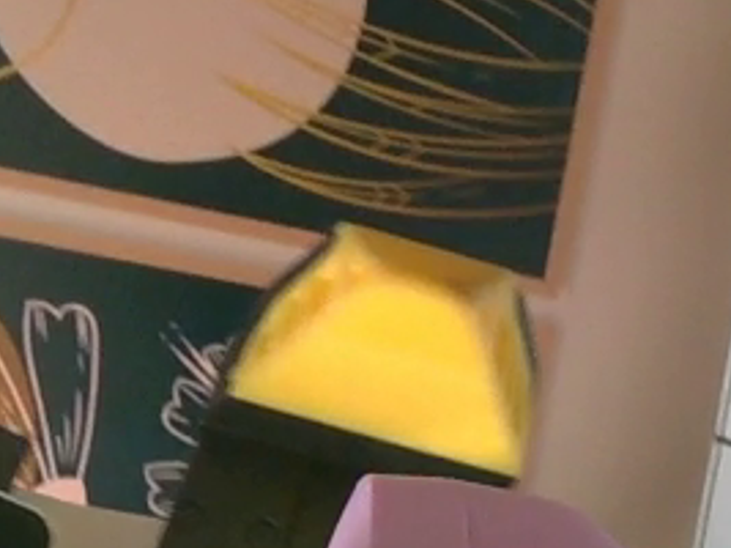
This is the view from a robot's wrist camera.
Seen from the camera, the surface at (x=425, y=508) lies at a depth of 9 cm.
The distance between the lens and the surface at (x=239, y=439) is 21 cm.
Between the surface at (x=450, y=437) and the surface at (x=280, y=157), the one that comes first in depth is the surface at (x=450, y=437).
